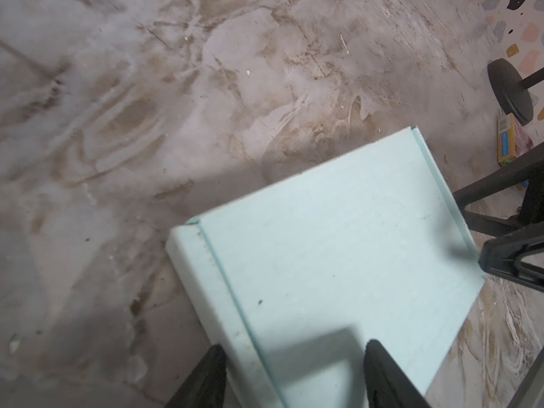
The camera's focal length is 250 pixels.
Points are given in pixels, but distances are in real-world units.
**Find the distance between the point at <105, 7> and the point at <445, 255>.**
Approx. 21.0 cm

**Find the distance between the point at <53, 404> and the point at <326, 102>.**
Approx. 19.8 cm

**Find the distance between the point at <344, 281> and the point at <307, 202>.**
Approx. 3.3 cm

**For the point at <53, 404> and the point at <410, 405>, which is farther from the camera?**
The point at <53, 404>

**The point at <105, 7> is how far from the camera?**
Approx. 13.3 cm

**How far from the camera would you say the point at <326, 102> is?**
Approx. 18.8 cm

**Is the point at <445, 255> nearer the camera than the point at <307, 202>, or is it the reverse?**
The point at <307, 202>

